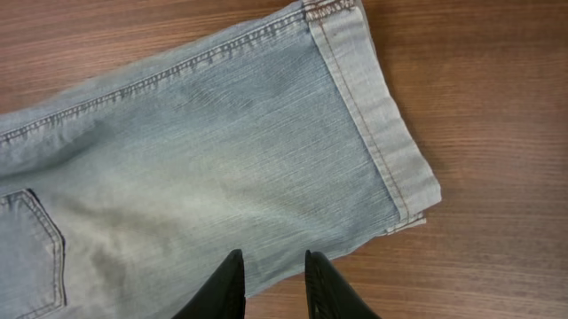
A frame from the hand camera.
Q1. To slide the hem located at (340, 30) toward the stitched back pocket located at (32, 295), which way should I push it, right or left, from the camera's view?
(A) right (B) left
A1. B

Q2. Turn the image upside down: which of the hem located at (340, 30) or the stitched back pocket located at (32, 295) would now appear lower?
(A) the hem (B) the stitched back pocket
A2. A

